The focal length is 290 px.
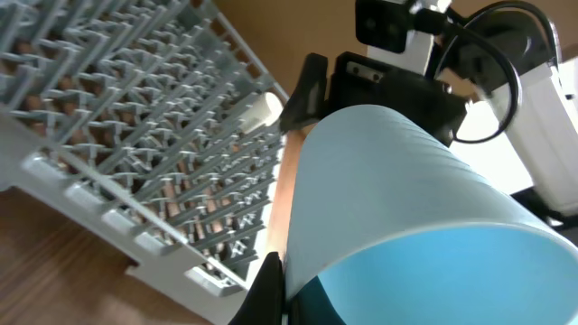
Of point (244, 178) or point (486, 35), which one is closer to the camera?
point (486, 35)

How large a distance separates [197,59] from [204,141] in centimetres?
21.3

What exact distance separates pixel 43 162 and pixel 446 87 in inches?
13.81

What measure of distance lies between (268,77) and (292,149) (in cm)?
23.1

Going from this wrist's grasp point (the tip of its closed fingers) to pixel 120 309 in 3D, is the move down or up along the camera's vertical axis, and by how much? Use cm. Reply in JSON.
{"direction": "down", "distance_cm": 12.8}

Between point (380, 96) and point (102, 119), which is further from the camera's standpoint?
point (102, 119)

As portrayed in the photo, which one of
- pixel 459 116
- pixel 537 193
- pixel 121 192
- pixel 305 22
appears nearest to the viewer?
pixel 459 116

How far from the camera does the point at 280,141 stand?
64.7 centimetres

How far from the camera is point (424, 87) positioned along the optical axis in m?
0.223

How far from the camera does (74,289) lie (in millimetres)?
297

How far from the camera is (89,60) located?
0.412 m

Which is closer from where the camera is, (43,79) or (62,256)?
(62,256)

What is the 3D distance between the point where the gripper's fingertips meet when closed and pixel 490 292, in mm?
76

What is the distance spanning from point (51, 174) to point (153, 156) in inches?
6.63

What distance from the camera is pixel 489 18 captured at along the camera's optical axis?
25.7 cm

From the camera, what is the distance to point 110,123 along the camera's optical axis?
390 mm

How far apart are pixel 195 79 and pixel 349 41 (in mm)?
423

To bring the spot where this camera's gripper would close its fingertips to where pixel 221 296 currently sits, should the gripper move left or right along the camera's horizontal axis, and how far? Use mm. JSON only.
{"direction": "left", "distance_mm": 83}

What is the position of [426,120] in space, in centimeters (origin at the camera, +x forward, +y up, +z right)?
(22.3, 3.3, 10.5)

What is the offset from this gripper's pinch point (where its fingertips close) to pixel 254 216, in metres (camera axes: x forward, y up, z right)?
(0.450, -0.065, -0.065)

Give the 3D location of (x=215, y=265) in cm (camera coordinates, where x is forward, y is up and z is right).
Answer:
(32.9, -11.5, -8.3)

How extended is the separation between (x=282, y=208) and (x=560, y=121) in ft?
1.632

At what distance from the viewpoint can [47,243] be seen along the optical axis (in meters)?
0.296

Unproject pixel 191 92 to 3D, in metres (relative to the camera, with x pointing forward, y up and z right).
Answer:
(0.557, 0.135, -0.186)

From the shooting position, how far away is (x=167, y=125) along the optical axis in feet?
1.564

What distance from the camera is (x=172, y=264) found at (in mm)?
328

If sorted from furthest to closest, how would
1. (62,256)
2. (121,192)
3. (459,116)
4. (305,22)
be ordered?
(305,22) → (62,256) → (121,192) → (459,116)
